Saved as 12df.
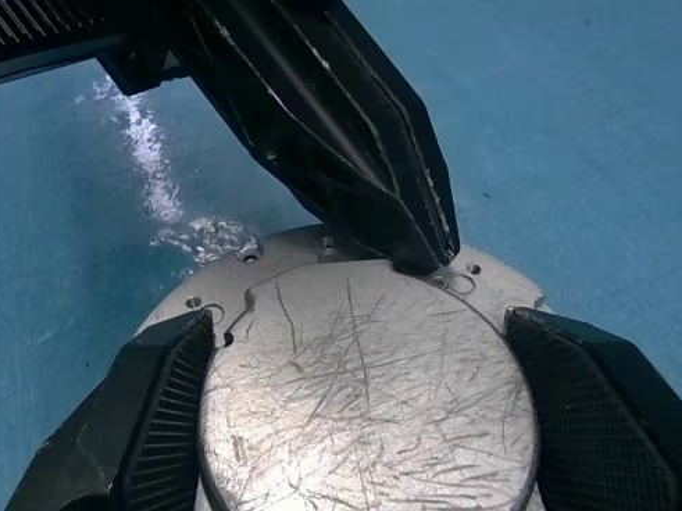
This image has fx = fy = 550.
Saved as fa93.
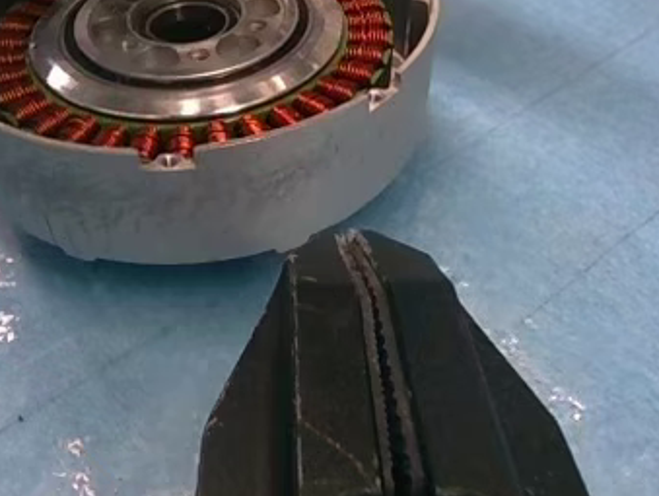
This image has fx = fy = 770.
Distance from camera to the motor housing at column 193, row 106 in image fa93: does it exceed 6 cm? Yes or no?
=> Yes
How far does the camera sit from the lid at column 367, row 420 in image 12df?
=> The lid at column 367, row 420 in image 12df appears at a camera distance of 8.5 cm.
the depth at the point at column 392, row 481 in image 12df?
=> The point at column 392, row 481 in image 12df appears at a camera distance of 7.9 cm.
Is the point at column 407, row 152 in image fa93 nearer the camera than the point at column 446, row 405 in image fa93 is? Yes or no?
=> No
